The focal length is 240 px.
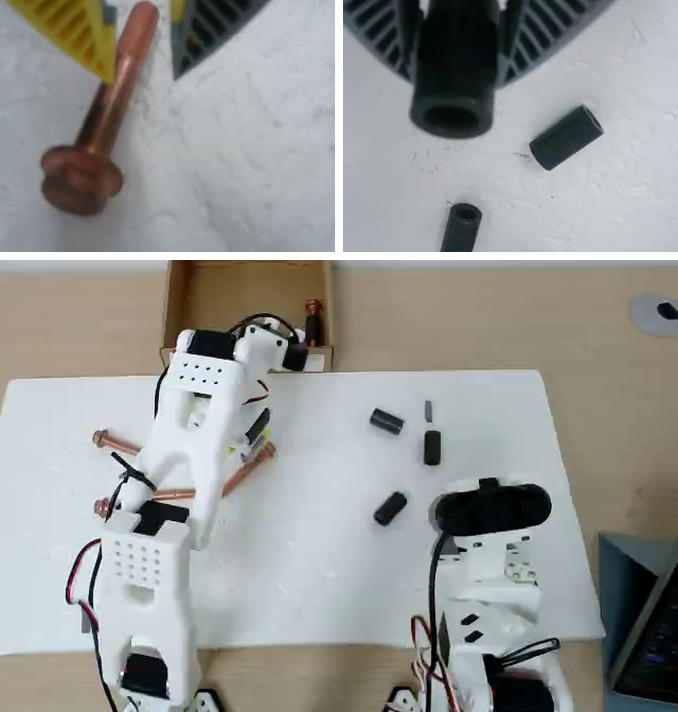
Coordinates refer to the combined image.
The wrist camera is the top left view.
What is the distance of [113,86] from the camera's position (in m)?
0.109

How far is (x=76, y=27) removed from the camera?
0.072m

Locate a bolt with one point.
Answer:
(104, 116)
